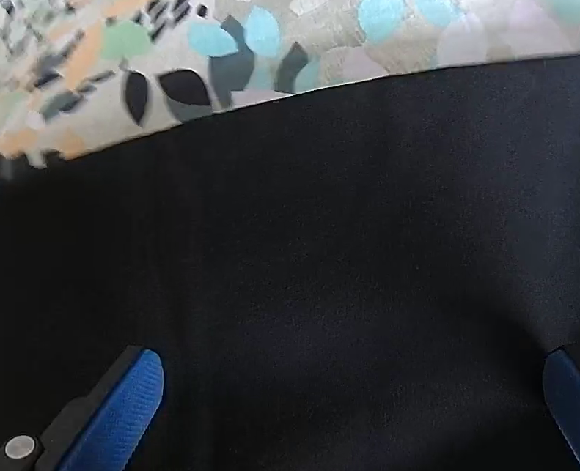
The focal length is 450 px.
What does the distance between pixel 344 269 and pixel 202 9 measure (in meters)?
0.158

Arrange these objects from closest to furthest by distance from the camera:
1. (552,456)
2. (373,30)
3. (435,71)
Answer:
(552,456), (435,71), (373,30)

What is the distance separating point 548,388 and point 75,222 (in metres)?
0.173

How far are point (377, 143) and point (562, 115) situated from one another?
6.1cm

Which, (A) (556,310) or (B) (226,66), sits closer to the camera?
(A) (556,310)

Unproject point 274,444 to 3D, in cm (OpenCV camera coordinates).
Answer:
(-0.6, 5.9, 11.9)

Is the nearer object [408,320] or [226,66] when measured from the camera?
[408,320]

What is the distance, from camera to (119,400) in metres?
0.095

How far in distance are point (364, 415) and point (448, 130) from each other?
0.087m

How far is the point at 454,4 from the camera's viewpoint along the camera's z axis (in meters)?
0.157

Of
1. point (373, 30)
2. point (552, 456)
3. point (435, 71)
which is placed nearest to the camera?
point (552, 456)

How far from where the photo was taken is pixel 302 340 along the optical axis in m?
0.124

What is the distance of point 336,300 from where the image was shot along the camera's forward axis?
12.4cm

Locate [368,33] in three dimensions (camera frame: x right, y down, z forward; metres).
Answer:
(0.029, -0.080, 0.164)

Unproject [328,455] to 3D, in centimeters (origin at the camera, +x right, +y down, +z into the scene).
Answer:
(0.9, 6.1, 11.4)

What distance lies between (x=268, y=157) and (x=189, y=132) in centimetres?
3.5

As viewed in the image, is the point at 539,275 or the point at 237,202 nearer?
the point at 539,275

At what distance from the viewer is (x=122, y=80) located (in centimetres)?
20.4

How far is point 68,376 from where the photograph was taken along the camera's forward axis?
0.149 meters

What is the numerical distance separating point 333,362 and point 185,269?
2.20 inches

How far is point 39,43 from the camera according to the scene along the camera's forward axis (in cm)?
26.1

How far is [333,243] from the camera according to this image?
130 millimetres

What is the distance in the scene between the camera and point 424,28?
0.157m
